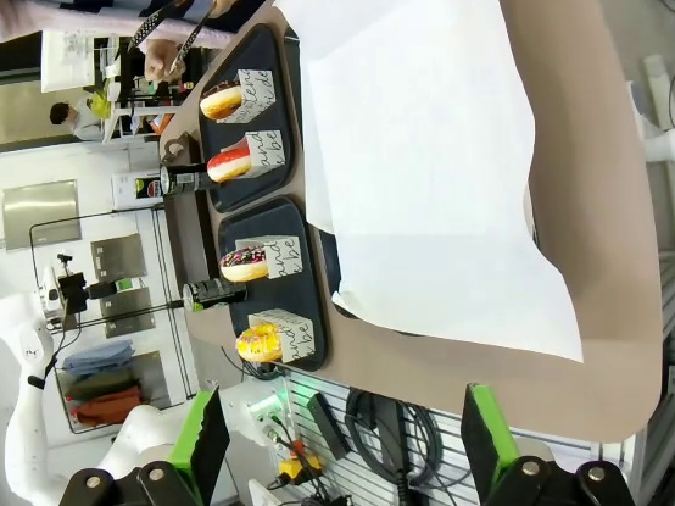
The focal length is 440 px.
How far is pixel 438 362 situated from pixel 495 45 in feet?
1.01

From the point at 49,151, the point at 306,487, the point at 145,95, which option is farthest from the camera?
the point at 49,151

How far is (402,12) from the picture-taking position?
373 mm

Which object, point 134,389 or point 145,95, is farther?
point 134,389

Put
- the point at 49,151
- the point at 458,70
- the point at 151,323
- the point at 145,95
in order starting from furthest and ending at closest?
1. the point at 151,323
2. the point at 49,151
3. the point at 145,95
4. the point at 458,70

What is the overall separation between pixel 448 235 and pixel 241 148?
13.72 inches

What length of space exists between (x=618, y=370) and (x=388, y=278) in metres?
0.24

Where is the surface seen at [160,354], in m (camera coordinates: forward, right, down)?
(4.196, -1.814, 1.023)

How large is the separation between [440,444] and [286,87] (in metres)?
0.55

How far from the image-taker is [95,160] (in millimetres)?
3760

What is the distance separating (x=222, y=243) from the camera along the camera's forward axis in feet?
2.74

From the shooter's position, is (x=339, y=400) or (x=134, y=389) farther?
(x=134, y=389)

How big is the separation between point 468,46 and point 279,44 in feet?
1.17

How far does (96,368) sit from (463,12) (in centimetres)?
448.2

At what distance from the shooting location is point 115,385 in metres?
3.91

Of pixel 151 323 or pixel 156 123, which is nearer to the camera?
pixel 156 123

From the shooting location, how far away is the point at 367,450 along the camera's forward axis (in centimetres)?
69.9

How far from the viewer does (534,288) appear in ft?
0.98

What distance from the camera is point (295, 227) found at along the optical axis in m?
0.60

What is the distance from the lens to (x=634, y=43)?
89.5 centimetres

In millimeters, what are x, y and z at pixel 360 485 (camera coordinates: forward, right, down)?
(737, 42, 427)

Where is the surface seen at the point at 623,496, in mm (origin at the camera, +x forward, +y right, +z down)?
(71, 62, 52)

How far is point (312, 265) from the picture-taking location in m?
0.59
